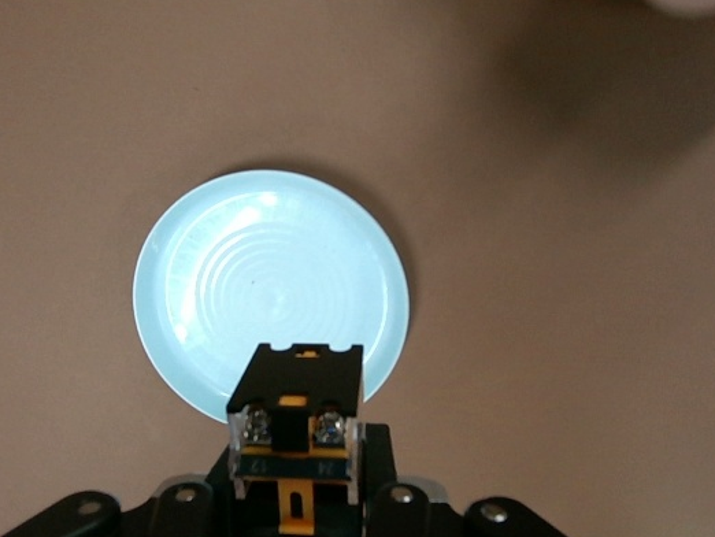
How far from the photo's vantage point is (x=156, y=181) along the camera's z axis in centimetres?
35.1

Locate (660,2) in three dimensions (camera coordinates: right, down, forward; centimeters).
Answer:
(17.7, -15.6, 31.3)

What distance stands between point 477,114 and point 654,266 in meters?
0.162

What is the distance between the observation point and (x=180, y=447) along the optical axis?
0.405 meters

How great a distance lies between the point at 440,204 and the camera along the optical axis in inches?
14.00

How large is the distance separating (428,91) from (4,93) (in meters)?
0.273

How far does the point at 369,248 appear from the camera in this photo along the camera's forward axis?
35.2 cm

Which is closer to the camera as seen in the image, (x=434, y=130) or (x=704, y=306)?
(x=434, y=130)

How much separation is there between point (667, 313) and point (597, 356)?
56 millimetres

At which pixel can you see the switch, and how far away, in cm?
(296,447), 11.2 cm

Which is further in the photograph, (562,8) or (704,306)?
(704,306)

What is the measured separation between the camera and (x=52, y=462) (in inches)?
16.08

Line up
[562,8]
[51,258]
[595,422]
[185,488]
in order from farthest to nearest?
[595,422]
[51,258]
[562,8]
[185,488]

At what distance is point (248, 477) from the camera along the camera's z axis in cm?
11.3

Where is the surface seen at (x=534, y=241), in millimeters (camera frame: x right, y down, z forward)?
(120, -18, 362)

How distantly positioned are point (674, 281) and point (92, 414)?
0.435m

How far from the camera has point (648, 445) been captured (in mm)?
404

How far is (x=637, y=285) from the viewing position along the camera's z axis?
1.215 ft
